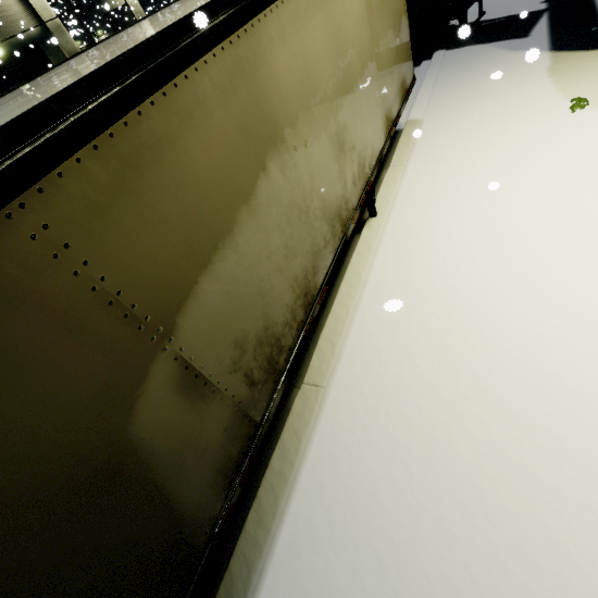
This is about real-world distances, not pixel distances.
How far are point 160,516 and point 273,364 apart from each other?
4.73 ft

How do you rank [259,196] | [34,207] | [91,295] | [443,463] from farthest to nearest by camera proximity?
[443,463], [259,196], [91,295], [34,207]

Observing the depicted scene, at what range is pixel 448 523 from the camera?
3.14 meters

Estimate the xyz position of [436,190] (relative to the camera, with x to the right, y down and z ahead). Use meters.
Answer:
(2.48, -1.95, 6.10)

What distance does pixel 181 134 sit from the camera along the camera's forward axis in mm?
2228

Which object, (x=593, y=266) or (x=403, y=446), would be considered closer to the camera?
(x=403, y=446)

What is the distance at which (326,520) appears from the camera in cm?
350

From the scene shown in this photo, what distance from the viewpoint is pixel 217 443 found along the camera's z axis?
110 inches

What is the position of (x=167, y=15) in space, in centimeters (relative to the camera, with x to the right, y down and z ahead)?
(-126, -275, 333)

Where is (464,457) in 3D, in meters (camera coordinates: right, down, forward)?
(1.63, 1.55, 3.40)

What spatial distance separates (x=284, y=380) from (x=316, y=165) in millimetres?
2324

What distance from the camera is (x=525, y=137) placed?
6174 millimetres

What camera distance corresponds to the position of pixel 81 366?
6.04 ft

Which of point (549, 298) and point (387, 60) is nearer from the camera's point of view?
point (549, 298)

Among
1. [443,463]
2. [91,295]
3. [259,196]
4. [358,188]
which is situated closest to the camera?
[91,295]

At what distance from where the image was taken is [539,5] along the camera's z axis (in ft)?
32.3

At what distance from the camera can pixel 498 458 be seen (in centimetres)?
329

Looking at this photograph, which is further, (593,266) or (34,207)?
(593,266)

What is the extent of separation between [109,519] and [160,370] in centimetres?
84

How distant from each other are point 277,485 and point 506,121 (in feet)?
25.2

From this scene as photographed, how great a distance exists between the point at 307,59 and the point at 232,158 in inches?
66.2

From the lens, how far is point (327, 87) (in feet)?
12.7

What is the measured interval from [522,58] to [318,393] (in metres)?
9.63
